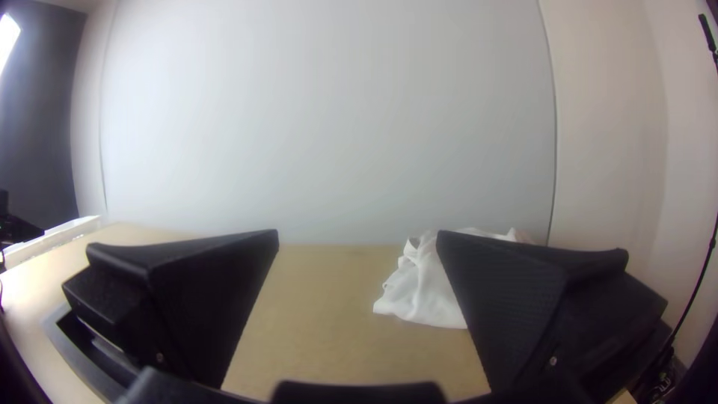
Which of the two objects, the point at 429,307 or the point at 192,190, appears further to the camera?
the point at 192,190

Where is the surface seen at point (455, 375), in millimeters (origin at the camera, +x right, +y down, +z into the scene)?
(100, 214, 191)

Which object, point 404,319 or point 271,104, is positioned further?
point 271,104

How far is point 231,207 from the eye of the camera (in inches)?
27.75

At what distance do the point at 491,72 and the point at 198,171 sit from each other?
3.014ft

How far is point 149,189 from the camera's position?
2.387 feet

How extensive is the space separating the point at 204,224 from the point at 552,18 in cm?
134.3

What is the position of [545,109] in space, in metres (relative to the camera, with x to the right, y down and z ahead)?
(0.554, -0.185, 0.604)

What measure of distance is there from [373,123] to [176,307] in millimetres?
626

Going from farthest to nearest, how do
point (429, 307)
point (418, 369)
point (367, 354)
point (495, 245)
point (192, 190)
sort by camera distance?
point (192, 190) → point (429, 307) → point (367, 354) → point (418, 369) → point (495, 245)

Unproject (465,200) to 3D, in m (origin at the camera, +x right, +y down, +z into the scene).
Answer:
(0.288, 0.078, 0.657)

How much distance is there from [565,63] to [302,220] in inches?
37.80

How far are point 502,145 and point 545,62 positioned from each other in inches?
12.60

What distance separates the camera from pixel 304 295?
1.211 feet

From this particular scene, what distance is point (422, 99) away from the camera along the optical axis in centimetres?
62.9

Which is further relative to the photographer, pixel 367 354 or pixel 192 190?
pixel 192 190

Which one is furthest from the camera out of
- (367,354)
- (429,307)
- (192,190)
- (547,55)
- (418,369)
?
(192,190)

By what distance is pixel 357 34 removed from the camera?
61.3 centimetres

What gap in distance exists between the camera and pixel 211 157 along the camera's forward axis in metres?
0.688

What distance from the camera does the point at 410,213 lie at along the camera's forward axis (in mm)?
671

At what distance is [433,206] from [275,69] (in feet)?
1.867

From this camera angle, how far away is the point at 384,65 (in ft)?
2.040

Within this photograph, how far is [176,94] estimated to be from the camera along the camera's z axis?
66.9cm
